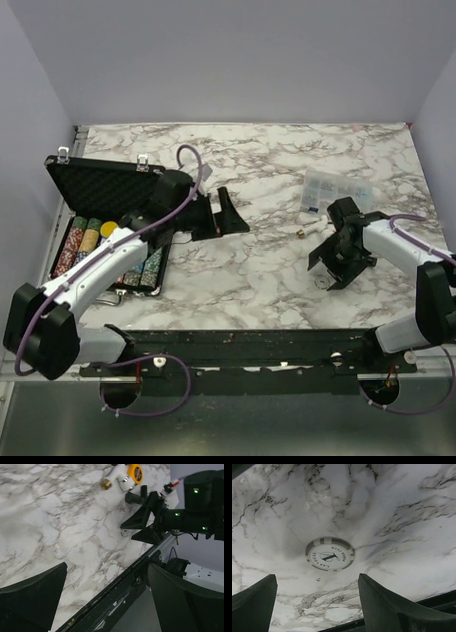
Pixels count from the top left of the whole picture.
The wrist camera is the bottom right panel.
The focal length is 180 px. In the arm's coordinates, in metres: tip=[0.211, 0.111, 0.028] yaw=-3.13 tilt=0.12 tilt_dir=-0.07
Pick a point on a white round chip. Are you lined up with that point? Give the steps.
White round chip: at (330, 553)
Where the gripper would land: (320, 561)
Gap right in the picture ≈ 0.009 m
Gap up in the picture ≈ 0.012 m
Picture right, in the arm's axes = (cos(yaw), sin(yaw)) = (cos(-3.13), sin(-3.13)) = (-1.000, -0.012)
Picture up, in the arm's axes = (-sin(yaw), cos(yaw)) = (0.012, -1.000)
Move = gap right · picture right + gap up · picture up = 0.009 · (-1.000, -0.012) + 0.012 · (0.012, -1.000) = (-0.009, -0.012) m
New position = tip + move = (0.211, 0.111) + (-0.009, -0.012) = (0.202, 0.099) m
Length of the move = √((-0.009)² + (-0.012)²) = 0.015 m
Lined up (within 0.02 m)? 0.015 < 0.02, so yes
